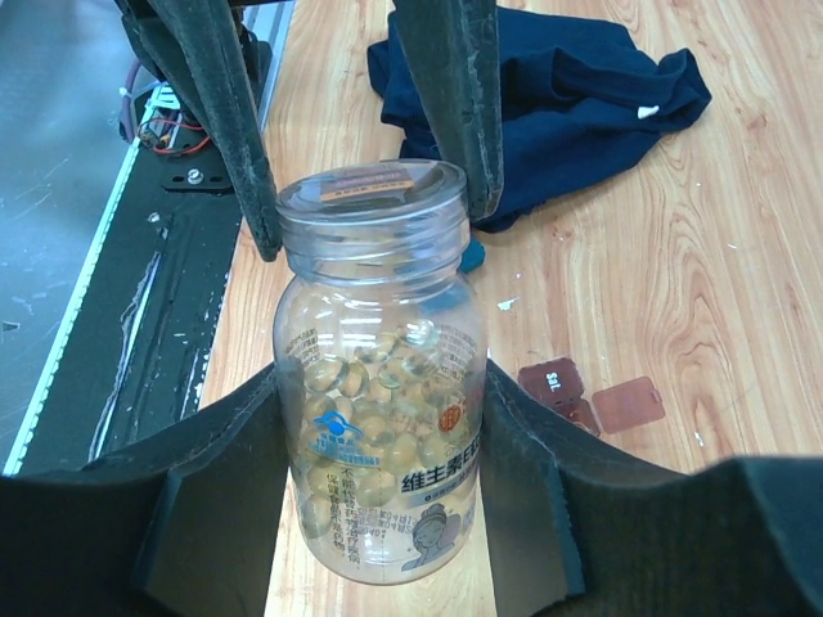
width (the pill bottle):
4.6 cm.
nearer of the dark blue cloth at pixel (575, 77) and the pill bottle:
The pill bottle.
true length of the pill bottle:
9.8 cm.
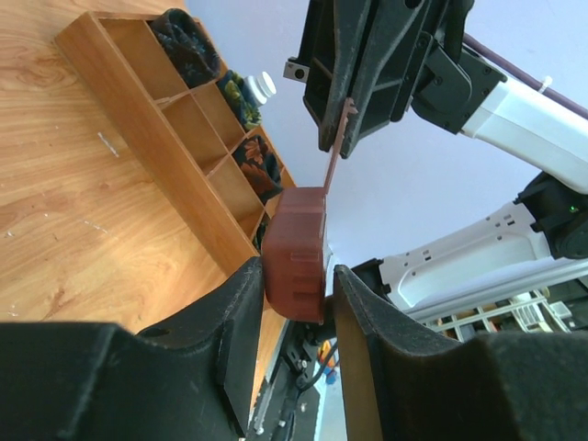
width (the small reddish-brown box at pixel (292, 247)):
2.2 cm.
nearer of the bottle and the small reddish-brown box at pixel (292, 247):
The small reddish-brown box.
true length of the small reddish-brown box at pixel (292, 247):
5.6 cm.
